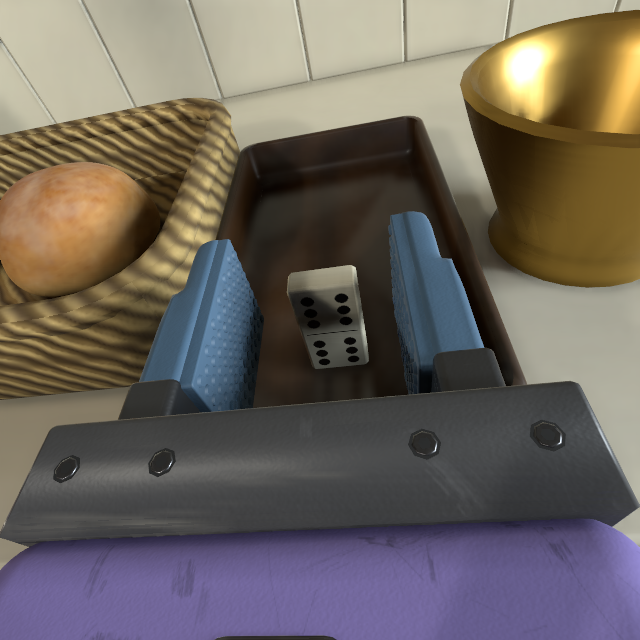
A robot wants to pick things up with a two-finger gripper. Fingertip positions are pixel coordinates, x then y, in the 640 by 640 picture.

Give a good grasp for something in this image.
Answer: [[258, 350], [407, 322]]

